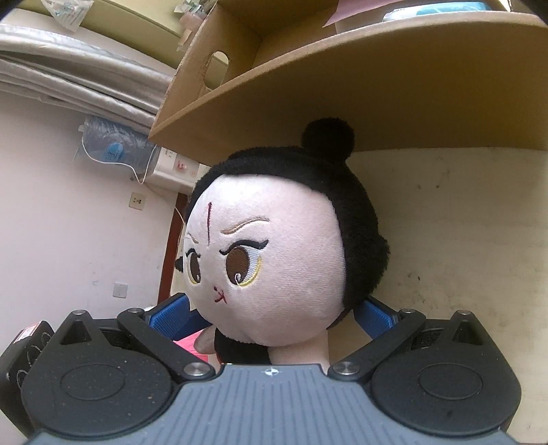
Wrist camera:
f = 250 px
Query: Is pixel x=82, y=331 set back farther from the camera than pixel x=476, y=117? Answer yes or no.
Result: No
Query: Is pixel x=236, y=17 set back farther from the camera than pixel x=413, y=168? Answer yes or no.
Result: Yes
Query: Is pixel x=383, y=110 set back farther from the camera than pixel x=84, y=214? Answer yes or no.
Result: No
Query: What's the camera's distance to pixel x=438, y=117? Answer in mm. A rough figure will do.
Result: 127
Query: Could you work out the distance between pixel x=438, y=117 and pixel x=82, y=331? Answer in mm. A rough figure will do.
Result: 220
